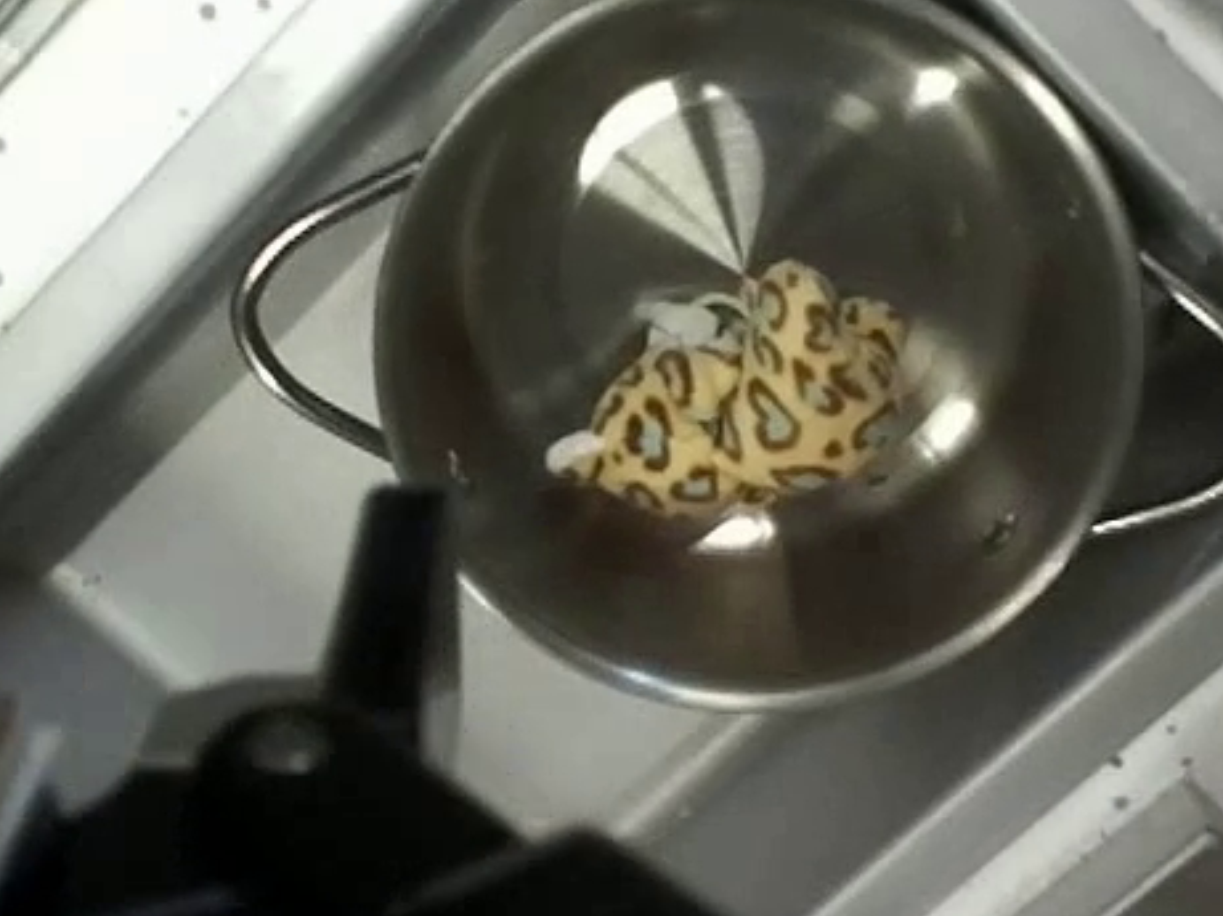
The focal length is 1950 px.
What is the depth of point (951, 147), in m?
0.32
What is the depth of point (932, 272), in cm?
33.4
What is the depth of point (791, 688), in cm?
33.5
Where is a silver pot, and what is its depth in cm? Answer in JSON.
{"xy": [529, 197], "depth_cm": 33.2}
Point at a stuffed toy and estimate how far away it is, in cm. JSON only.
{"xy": [768, 410], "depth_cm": 33.9}
